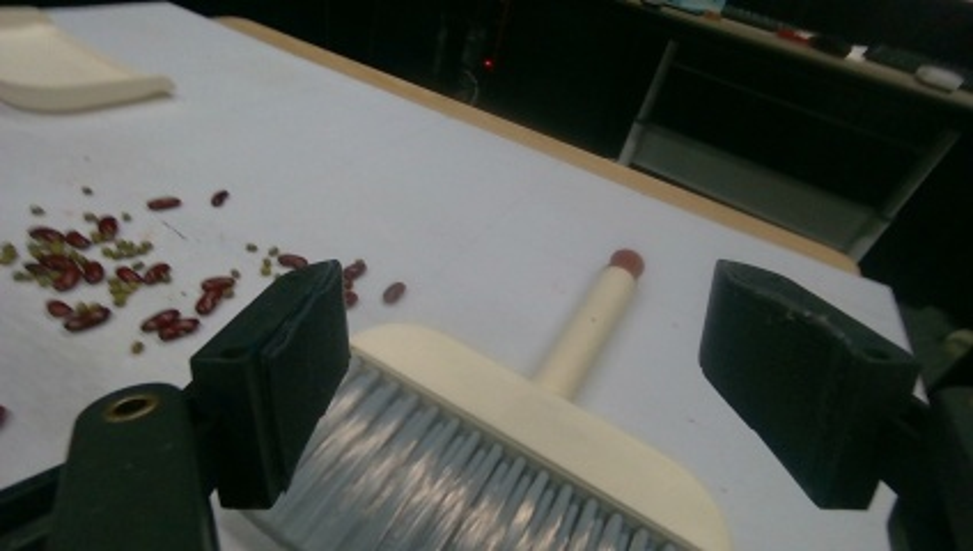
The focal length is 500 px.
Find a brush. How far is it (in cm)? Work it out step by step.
Pixel: (457, 460)
Endpoints: (261, 528), (605, 420)
Size in pixels = sqrt((605 - 261)^2 + (528 - 420)^2) = 361 px
Physical size ≈ 13.8 cm
Depth = focal length * physical size / size in pixels = 500 * 13.8 / 361 = 19.1 cm
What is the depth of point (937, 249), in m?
1.41
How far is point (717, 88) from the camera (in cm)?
150.7
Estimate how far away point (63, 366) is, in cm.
19.4
